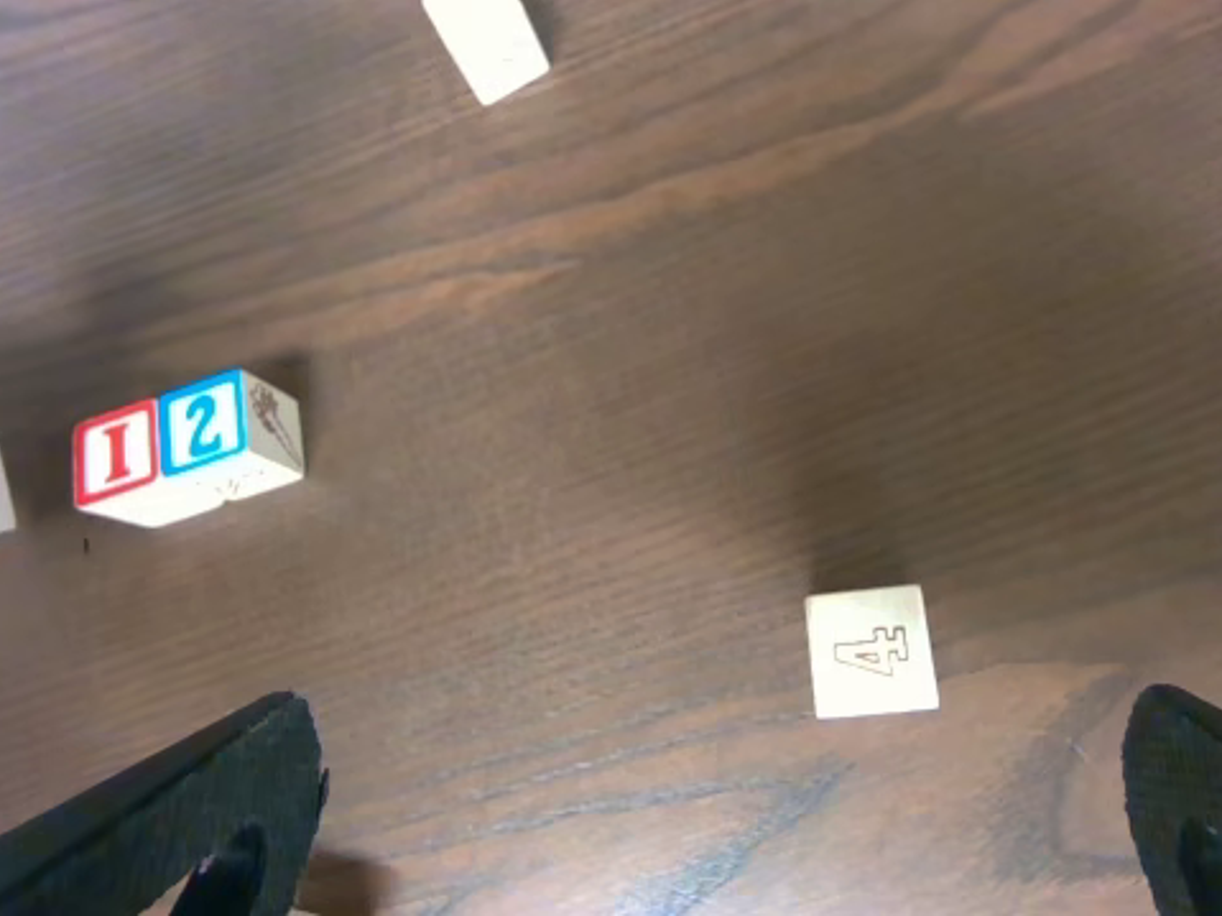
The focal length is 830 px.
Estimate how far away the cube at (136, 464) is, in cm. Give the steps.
Real span: about 4.1 cm
Edges: (118, 409), (158, 528)
Apparent span = sqrt((158 - 118)^2 + (528 - 409)^2) = 126 px
Depth = focal length * real span / apparent span = 830 * 4.1 / 126 = 27.0 cm
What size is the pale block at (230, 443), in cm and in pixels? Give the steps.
Real span: about 4.2 cm
Edges: (224, 374), (236, 498)
Apparent span = sqrt((236 - 224)^2 + (498 - 374)^2) = 125 px
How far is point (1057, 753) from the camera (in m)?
0.218
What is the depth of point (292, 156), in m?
0.322
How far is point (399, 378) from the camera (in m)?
0.285
